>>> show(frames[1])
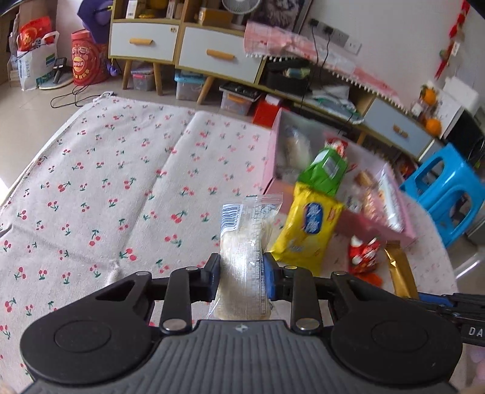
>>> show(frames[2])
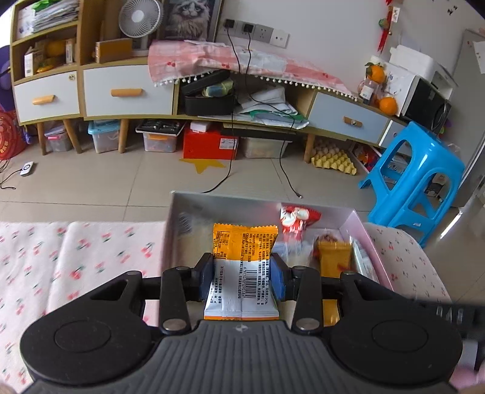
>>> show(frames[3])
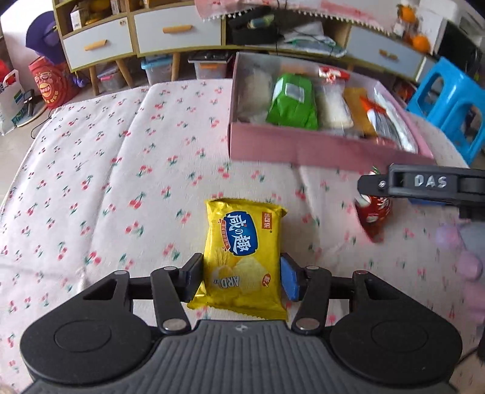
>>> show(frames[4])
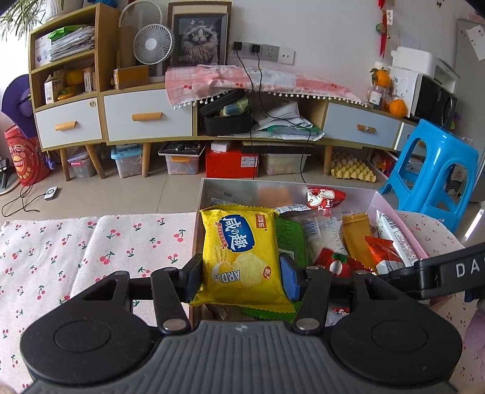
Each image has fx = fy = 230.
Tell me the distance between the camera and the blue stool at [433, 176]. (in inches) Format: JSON {"estimate_in": 25}
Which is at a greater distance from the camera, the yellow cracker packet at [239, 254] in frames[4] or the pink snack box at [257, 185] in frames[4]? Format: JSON {"estimate": "pink snack box"}
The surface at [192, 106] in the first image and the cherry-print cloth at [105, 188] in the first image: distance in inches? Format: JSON {"estimate_in": 36}
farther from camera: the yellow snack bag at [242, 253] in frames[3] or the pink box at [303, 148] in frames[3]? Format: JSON {"estimate": "pink box"}
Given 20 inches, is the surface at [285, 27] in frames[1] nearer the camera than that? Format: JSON {"estimate": false}
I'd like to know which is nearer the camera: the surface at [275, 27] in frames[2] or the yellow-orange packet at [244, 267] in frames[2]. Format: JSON {"estimate": "yellow-orange packet at [244, 267] in frames[2]"}
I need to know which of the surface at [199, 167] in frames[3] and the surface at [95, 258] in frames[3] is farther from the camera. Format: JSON {"estimate": "surface at [199, 167] in frames[3]"}
